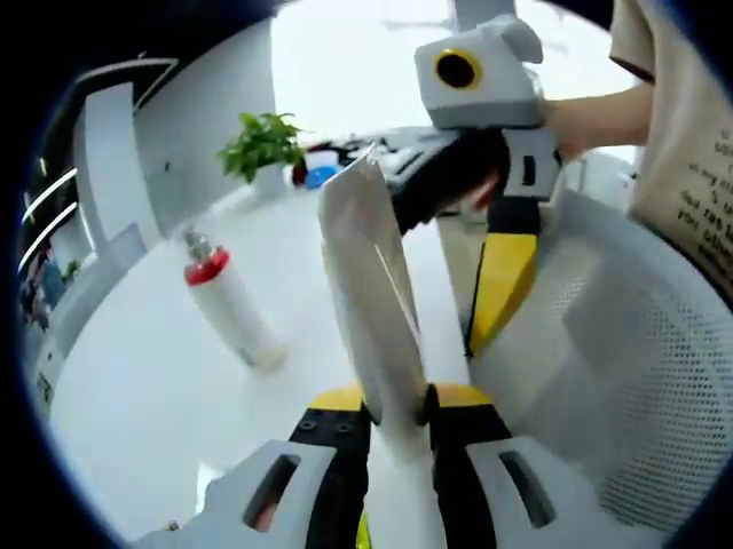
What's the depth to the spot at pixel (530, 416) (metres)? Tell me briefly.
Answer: Along the camera's viewing axis, the spot at pixel (530, 416) is 0.151 metres out.
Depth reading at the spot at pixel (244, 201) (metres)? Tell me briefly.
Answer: In this image, the depth of the spot at pixel (244, 201) is roughly 0.874 metres.
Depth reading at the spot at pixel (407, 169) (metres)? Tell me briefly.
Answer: Measured from the camera, the spot at pixel (407, 169) is 0.139 metres away.
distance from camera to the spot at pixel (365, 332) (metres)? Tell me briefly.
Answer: The spot at pixel (365, 332) has a depth from the camera of 0.066 metres.
